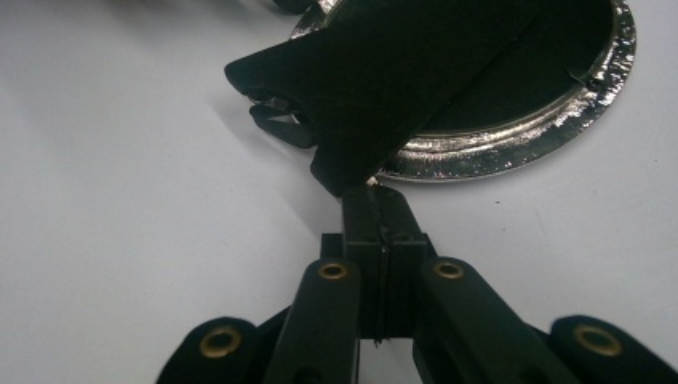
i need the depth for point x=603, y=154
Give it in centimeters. about 13.1 cm
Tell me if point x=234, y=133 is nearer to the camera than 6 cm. no
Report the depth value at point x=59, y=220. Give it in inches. about 4.5 in
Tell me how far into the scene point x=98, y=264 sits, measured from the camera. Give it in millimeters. about 107 mm
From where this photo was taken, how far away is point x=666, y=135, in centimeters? about 13.6 cm
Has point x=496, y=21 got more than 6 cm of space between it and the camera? yes
